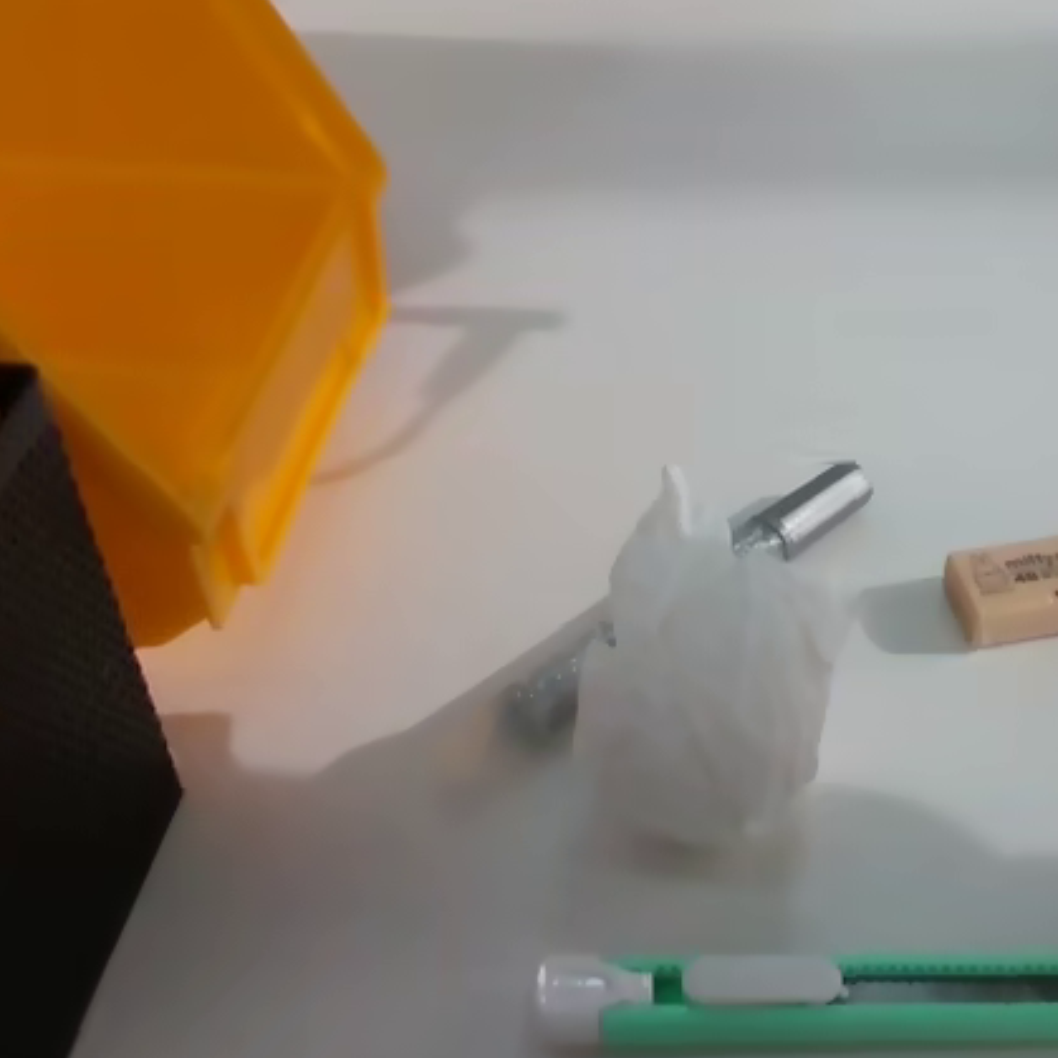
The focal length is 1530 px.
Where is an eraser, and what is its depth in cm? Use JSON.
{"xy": [1011, 592], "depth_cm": 34.7}
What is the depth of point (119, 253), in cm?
38.6
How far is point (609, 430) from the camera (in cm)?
40.6
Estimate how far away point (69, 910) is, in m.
0.274
